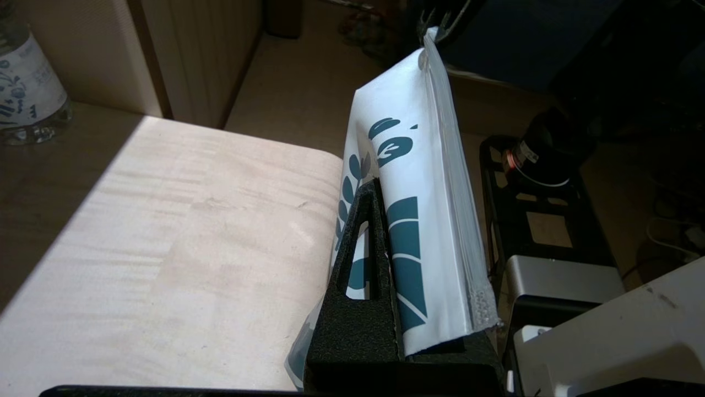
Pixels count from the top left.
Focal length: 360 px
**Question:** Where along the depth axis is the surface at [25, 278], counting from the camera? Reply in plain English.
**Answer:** The camera sees the surface at [25, 278] at a depth of 23.9 cm.

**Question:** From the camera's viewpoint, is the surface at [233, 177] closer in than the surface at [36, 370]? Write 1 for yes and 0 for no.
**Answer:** 0

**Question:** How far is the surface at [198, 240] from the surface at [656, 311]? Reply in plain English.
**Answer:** From the surface at [198, 240] to the surface at [656, 311] it is 32.6 cm.

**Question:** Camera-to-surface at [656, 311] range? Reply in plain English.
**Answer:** Relative to the camera, the surface at [656, 311] sits at a depth of 23.4 cm.

